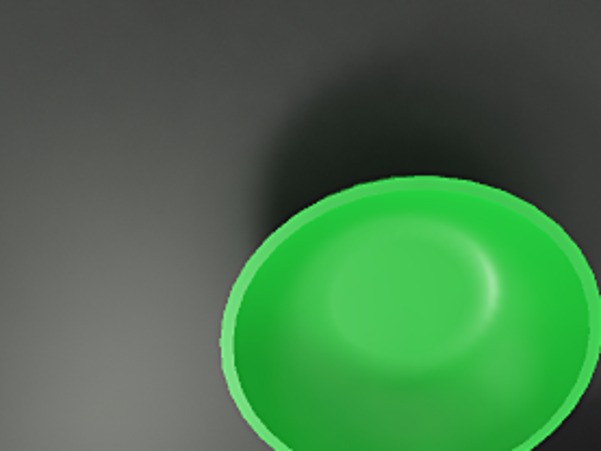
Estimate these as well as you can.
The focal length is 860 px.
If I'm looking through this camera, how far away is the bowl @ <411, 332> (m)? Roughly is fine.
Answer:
0.23
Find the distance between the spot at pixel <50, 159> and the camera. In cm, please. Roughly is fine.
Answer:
21
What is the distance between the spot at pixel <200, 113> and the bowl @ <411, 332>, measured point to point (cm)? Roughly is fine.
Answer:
8
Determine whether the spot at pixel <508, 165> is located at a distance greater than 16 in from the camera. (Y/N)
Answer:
N
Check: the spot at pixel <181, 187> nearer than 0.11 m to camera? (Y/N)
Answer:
N
